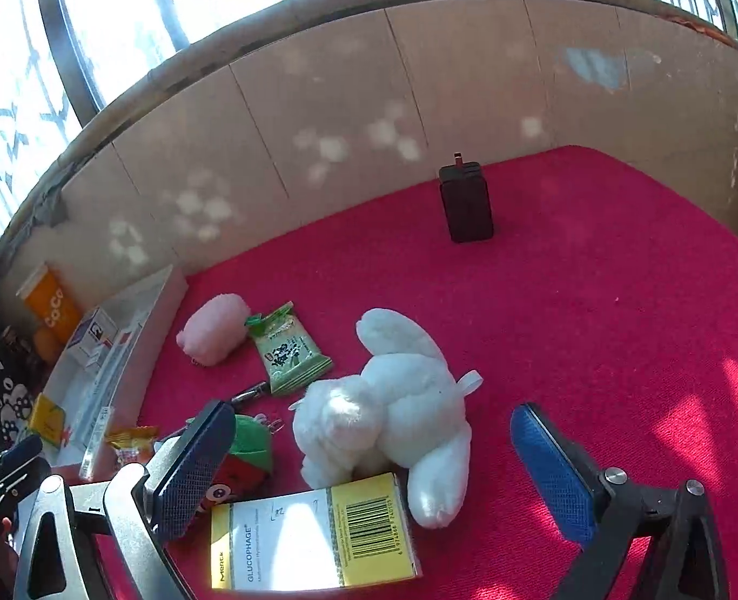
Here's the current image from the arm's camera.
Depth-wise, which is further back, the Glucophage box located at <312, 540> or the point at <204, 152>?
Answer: point at <204, 152>
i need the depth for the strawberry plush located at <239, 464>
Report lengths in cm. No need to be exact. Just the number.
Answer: 16
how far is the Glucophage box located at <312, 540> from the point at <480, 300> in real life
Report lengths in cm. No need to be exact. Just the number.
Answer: 19
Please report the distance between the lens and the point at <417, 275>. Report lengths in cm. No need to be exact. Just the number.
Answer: 29
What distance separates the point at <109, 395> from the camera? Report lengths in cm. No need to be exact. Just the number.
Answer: 27
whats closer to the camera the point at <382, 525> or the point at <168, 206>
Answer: point at <382, 525>
